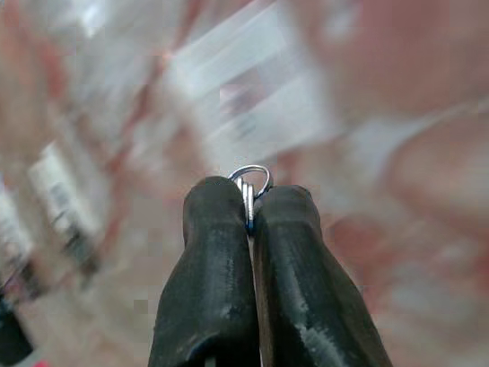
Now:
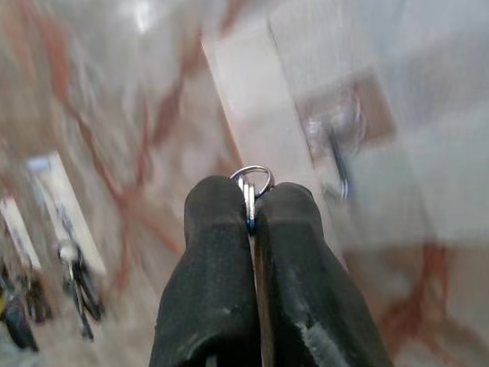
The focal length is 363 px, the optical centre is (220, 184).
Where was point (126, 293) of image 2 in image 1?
[117, 241]
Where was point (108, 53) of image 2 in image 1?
[96, 65]
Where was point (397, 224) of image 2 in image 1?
[270, 143]
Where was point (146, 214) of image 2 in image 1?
[131, 173]
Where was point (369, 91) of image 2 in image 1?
[248, 77]
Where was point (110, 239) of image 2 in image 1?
[102, 200]
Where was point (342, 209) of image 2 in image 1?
[245, 140]
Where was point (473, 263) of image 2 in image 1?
[302, 154]
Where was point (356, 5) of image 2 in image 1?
[237, 37]
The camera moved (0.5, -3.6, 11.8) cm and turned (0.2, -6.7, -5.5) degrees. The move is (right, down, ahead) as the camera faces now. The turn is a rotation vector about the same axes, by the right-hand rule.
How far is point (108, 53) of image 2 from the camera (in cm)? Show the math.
Match in image 1: (96, 65)
Lens distortion: small
Corrected for the turn = (96, 65) rotated by (-0.2, 6.7, 5.5) degrees = (153, 61)
Parallax in x = 153 - 108 = 45 px
Pixels from centre = 153 - 220 = -67 px
Depth = (focal length * move right - pixels from centre * move ahead) / parallax = (363 * 0.5 - (-67) * 11.8) / 45 = (181.5 - (-790.6)) / 45 = 972.1 / 45 = 21.6 cm
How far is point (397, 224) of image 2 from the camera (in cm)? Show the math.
Match in image 1: (270, 143)
Lens distortion: small
Corrected for the turn = (270, 143) rotated by (-0.2, 6.7, 5.5) degrees = (318, 150)
Parallax in x = 318 - 397 = -79 px
Pixels from centre = 318 - 220 = 98 px
Depth = (focal length * move right - pixels from centre * move ahead) / parallax = (363 * 0.5 - 98 * 11.8) / (-79) = (181.5 - 1156.4) / (-79) = -974.9 / (-79) = 12.3 cm
